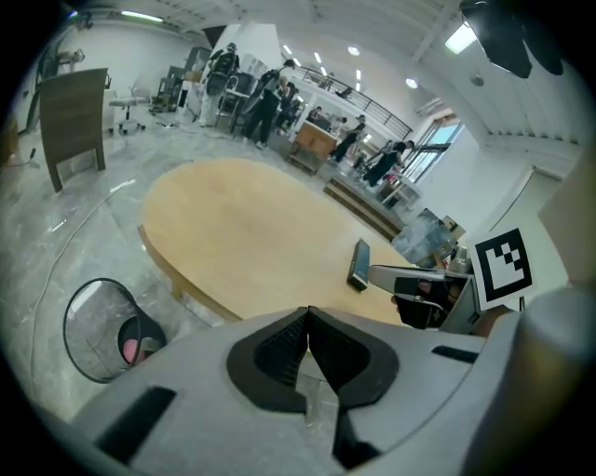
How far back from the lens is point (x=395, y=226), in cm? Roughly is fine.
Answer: The camera is 230 cm from point (x=395, y=226).
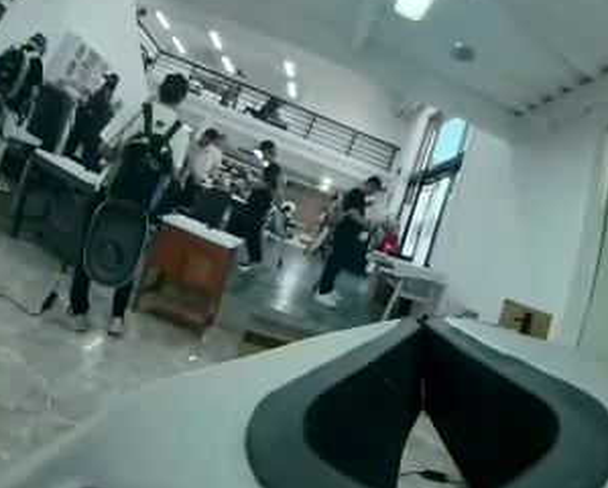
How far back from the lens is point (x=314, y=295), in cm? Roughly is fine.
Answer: The camera is 378 cm from point (x=314, y=295).
